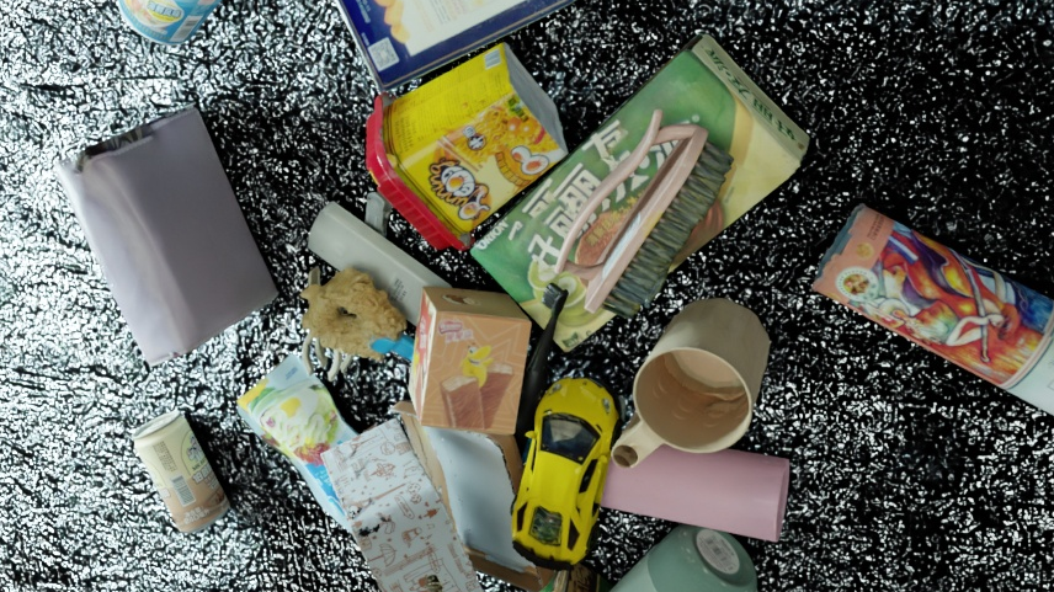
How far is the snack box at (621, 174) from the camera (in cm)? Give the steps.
Edges: (527, 312), (763, 91)
Actual size parallel to the image plane ≈ 24.2 cm
Apparent size = √((763 - 527)² + (312 - 91)²) = 323 px
Focal length ≈ 1130 px
Distance from the camera = focal length · actual size / apparent size = 1130 · 24.2 / 323 = 84.7 cm
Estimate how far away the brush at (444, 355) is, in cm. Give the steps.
Edges: (303, 325), (525, 364)
Actual size parallel to the image plane ≈ 19.7 cm
Apparent size = √((525 - 303)² + (364 - 325)²) = 225 px
Distance from the camera = focal length · actual size / apparent size = 1130 · 19.7 / 225 = 98.9 cm
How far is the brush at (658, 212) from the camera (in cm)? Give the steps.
Edges: (703, 126), (587, 311)
Actual size parallel to the image plane ≈ 15.1 cm
Apparent size = √((703 - 587)² + (311 - 126)²) = 218 px
Distance from the camera = focal length · actual size / apparent size = 1130 · 15.1 / 218 = 78.3 cm
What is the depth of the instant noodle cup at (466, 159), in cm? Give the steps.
Edges: (390, 203), (529, 72)
Actual size parallel to the image plane ≈ 14.5 cm
Apparent size = √((529 - 390)² + (203 - 72)²) = 191 px
Distance from the camera = focal length · actual size / apparent size = 1130 · 14.5 / 191 = 85.8 cm
